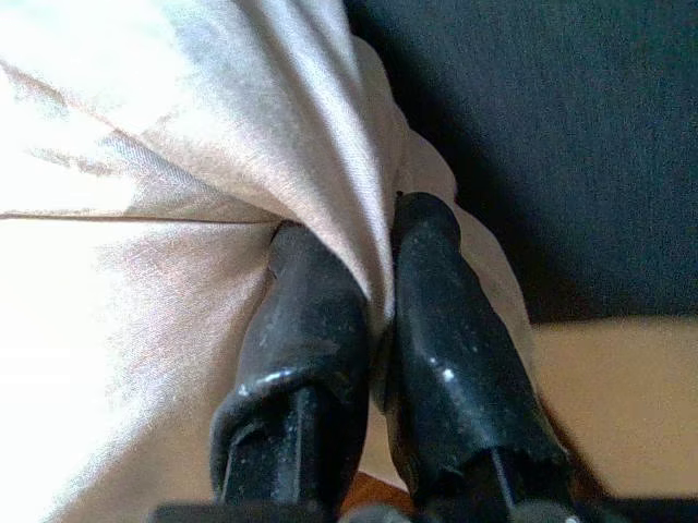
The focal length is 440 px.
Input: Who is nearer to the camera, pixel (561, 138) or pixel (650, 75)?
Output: Pixel (650, 75).
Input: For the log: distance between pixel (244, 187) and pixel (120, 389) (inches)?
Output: Roughly 1.8 inches in a straight line.
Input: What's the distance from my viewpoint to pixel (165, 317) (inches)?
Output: Close to 3.3 inches.
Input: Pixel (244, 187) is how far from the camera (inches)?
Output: Close to 2.7 inches.
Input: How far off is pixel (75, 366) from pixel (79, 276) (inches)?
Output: Roughly 0.7 inches.
